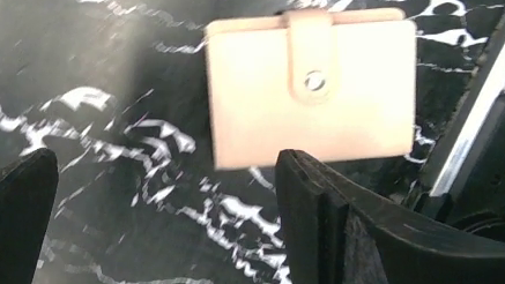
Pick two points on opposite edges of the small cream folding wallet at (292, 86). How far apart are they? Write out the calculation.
Actual size ≈ 10.5 cm
Edge pixels: (210, 93), (414, 78)
Size in the image = sqrt((414 - 210)^2 + (93 - 78)^2) = 205 px
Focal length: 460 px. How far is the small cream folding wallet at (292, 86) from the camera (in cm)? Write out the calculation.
Distance from the camera = focal length * actual size / size in the image = 460 * 10.5 / 205 = 23.6 cm
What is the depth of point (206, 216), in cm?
26.4
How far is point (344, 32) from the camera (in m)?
0.226
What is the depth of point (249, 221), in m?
0.265
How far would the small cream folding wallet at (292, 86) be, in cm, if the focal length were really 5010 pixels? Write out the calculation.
Distance from the camera = focal length * actual size / size in the image = 5010 * 10.5 / 205 = 256.6 cm
